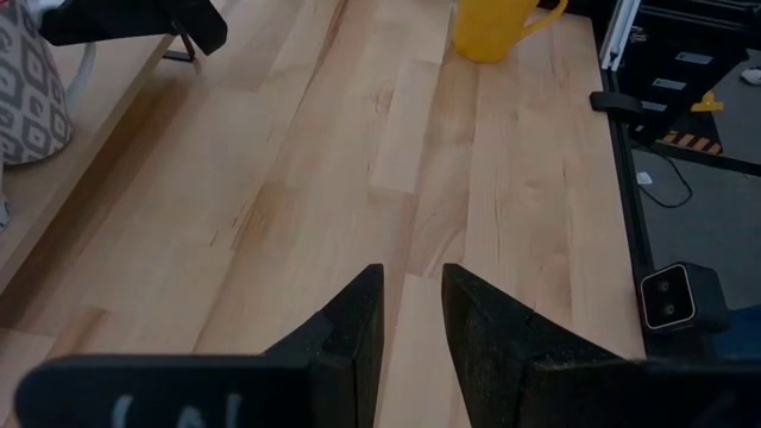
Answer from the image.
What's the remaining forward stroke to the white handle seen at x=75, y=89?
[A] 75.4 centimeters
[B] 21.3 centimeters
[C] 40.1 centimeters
[B] 21.3 centimeters

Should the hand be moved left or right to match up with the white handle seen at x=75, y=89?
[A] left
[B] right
[A] left

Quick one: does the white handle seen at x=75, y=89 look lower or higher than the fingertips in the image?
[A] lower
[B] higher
[B] higher

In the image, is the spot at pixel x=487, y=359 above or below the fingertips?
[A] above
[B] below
[B] below

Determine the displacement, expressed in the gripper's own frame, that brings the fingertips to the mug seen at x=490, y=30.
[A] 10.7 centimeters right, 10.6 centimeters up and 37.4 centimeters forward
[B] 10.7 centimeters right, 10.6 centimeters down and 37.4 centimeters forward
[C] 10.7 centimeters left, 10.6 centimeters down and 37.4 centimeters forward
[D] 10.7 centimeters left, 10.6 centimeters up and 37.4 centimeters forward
[A] 10.7 centimeters right, 10.6 centimeters up and 37.4 centimeters forward

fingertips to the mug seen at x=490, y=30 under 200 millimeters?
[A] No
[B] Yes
[A] No

